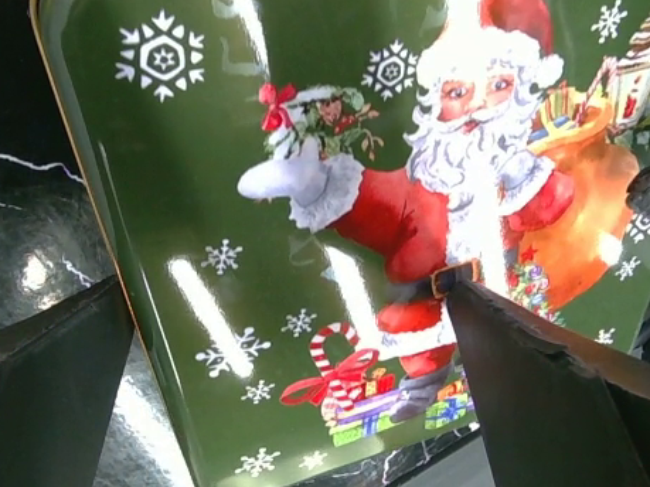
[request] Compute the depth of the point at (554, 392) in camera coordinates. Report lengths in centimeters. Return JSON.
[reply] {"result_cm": 9.4}
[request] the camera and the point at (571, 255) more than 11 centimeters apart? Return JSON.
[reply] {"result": true}
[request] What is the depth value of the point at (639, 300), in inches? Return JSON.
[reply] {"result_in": 7.7}
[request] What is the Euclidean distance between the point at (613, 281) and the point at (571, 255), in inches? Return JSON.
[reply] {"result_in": 1.1}
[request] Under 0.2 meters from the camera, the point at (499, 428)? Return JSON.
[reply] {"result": true}
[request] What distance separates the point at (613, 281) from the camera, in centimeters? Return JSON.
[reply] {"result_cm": 18.2}
